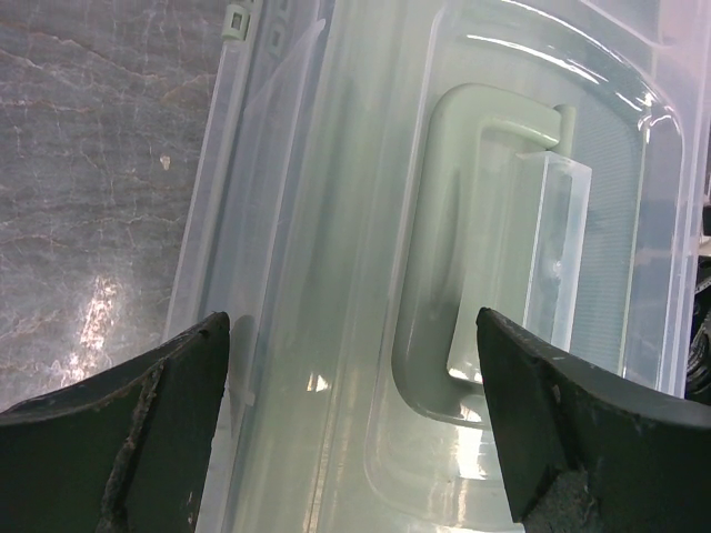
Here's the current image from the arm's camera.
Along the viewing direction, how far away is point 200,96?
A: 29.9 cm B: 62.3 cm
A
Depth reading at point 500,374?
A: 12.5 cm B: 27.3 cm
A
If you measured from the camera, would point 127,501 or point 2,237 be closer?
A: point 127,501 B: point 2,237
A
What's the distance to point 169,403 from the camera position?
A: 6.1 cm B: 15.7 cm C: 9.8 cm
C
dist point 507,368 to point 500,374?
0.6 cm
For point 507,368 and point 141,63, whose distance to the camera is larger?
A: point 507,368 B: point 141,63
B
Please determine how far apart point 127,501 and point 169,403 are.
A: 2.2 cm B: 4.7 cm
A
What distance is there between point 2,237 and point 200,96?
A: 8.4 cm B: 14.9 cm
B
